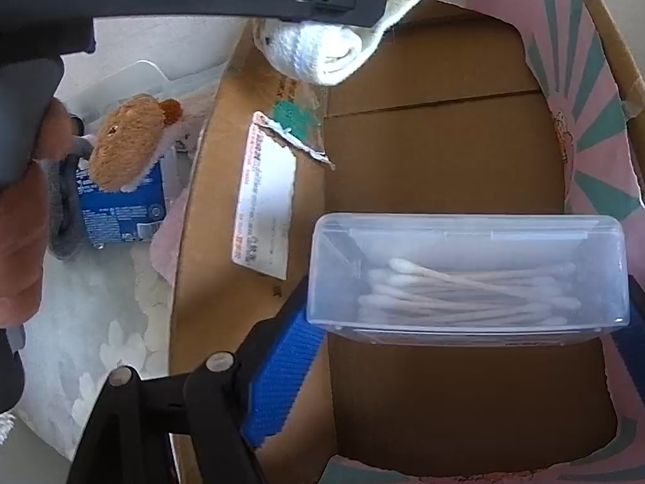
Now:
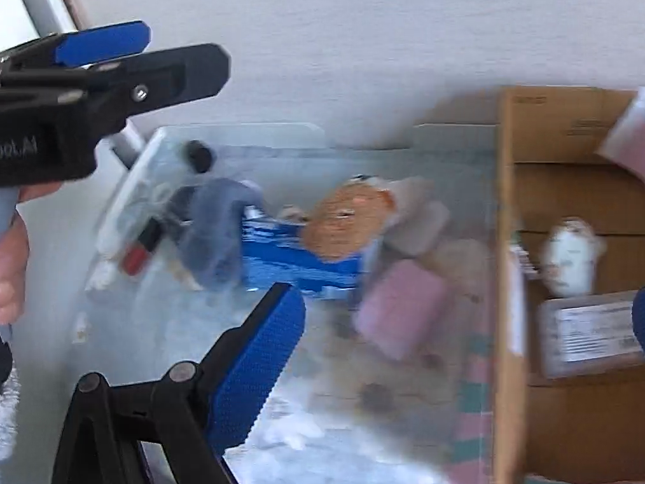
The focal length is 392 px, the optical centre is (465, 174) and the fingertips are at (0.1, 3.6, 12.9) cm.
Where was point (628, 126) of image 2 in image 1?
out of view
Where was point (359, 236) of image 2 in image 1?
[128, 153]
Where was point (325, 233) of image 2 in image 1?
[99, 159]
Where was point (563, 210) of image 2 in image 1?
[403, 83]
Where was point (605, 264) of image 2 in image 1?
[458, 139]
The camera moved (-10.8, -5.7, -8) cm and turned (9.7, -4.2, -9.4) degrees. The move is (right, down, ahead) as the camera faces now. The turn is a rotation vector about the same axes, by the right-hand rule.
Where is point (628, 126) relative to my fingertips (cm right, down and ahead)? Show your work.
Match in image 1: out of view, so can't triangulate
Estimated depth ~ 33.1 cm
Right of the camera ~ 14.8 cm
Down from the camera ~ -4.4 cm
From the fingertips = (right, down, depth) - fingertips = (14.8, -4.4, 33.1) - (0.1, 3.6, 12.9) = (14.7, -8.0, 20.2) cm
Between the fingers? no
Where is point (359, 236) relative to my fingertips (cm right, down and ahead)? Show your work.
Match in image 1: (128, 153)
Lens distortion: too large to triangulate
Estimated depth ~ 26.1 cm
Right of the camera ~ -7.3 cm
Down from the camera ~ 4.3 cm
From the fingertips = (right, down, depth) - fingertips = (-7.3, 4.3, 26.1) - (0.1, 3.6, 12.9) = (-7.4, 0.7, 13.2) cm
Between the fingers? no
